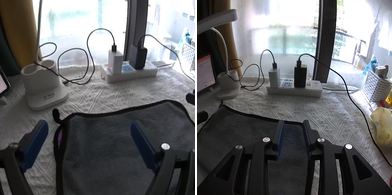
In terms of depth, which comes first from the camera: the surface at (71, 99) or the grey towel at (108, 147)?
The grey towel at (108, 147)
How far is the grey towel at (108, 147) from the power strip at (128, 71)?
Approx. 23.3 cm
How far is the surface at (71, 99) located from the surface at (174, 107)?
Approx. 26.1 cm
Camera distance of the power strip at (128, 71)?
Approx. 34.0 cm
What's the range from the camera to the surface at (46, 169)?
Approx. 15.4 cm
Please identify which of the surface at (168, 84) and the surface at (120, 23) is nearest the camera.
The surface at (168, 84)
What's the depth to the surface at (20, 14)?
Approx. 19.8 cm
